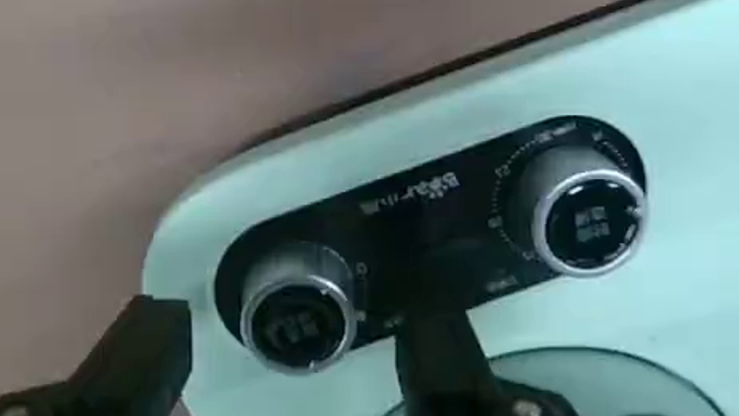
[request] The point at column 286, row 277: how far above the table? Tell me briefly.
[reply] The point at column 286, row 277 is 0.070 metres above the table.
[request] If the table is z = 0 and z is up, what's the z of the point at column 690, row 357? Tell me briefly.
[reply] Measured up from the table, the point at column 690, row 357 is at 0.052 metres.
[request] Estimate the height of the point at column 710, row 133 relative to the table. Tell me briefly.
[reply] Measured up from the table, the point at column 710, row 133 is at 0.054 metres.
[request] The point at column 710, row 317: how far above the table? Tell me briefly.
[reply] Measured up from the table, the point at column 710, row 317 is at 0.053 metres.
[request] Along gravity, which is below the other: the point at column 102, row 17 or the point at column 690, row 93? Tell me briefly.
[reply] The one that's lower is the point at column 102, row 17.
